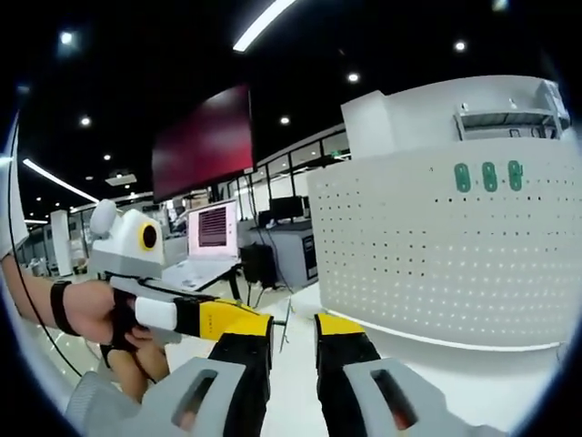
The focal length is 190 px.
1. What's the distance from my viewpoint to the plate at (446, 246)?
242 mm
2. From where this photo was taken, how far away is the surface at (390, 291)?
336 mm
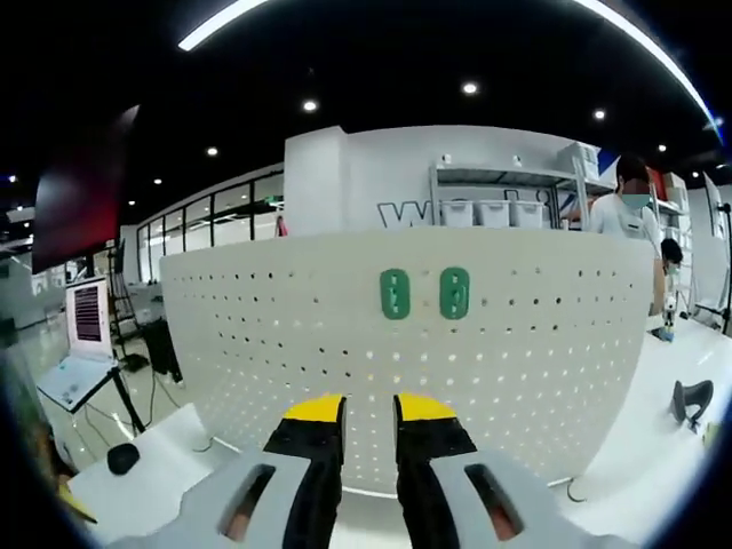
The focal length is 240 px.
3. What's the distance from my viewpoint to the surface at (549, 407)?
186 mm
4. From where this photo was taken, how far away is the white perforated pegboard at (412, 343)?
212 mm
